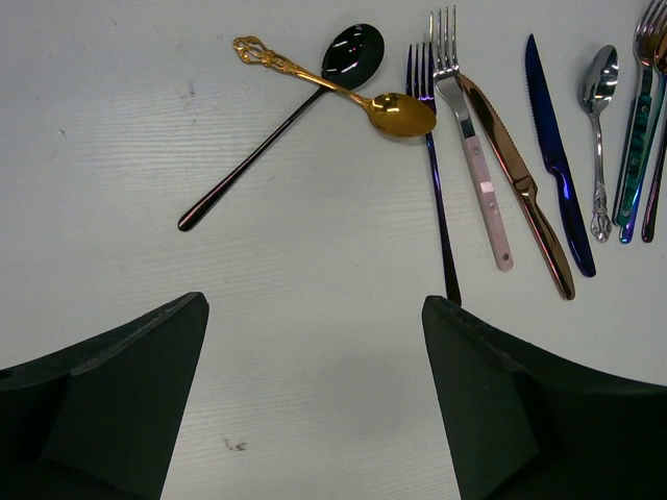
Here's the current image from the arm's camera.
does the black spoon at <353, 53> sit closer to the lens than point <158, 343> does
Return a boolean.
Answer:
False
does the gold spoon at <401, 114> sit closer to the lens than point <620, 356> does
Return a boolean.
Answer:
True
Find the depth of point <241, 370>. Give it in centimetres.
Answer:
31.4 cm
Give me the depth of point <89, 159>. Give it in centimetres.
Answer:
29.0 cm
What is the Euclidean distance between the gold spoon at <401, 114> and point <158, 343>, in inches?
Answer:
10.2 in
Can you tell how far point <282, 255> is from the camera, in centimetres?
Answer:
31.6 cm
